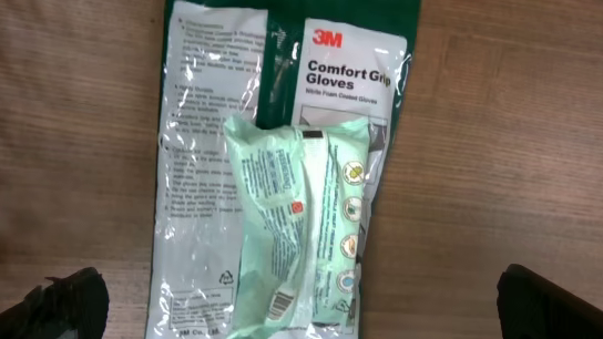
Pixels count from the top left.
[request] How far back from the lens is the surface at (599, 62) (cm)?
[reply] 23 cm.
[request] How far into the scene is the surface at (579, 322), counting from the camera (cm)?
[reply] 7 cm.
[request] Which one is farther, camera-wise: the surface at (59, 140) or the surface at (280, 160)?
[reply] The surface at (59, 140).
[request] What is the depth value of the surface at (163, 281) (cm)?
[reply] 20 cm.
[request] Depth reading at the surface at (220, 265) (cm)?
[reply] 20 cm.
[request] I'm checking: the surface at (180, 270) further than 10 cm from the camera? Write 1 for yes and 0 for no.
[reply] 1
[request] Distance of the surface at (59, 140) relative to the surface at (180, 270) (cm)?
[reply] 10 cm.
